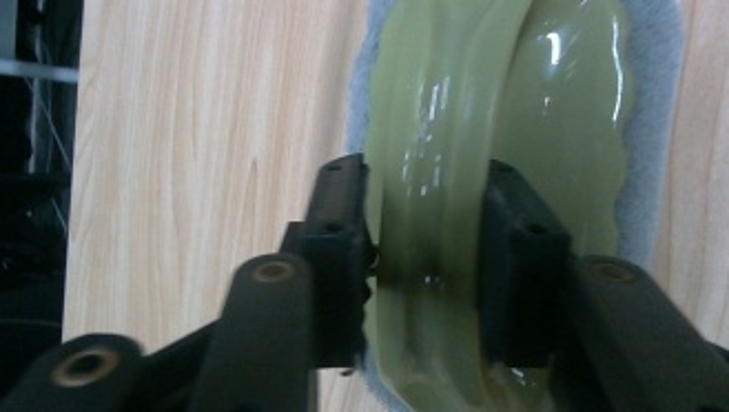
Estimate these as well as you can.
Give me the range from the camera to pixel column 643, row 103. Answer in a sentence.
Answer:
Seen from the camera, pixel column 643, row 103 lies at a depth of 12.7 centimeters.
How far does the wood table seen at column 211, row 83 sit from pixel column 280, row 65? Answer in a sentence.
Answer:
From pixel column 280, row 65 to the wood table seen at column 211, row 83 it is 5.1 centimeters.
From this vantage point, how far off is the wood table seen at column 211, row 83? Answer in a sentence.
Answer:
From the lens, the wood table seen at column 211, row 83 is about 24.7 centimeters away.
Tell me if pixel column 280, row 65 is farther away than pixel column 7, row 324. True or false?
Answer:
false
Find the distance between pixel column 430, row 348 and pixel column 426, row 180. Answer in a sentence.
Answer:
The actual distance between pixel column 430, row 348 and pixel column 426, row 180 is close to 3.4 centimeters.
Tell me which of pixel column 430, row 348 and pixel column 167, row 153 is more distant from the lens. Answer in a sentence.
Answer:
Between pixel column 430, row 348 and pixel column 167, row 153, the greater distance from the camera belongs to pixel column 167, row 153.
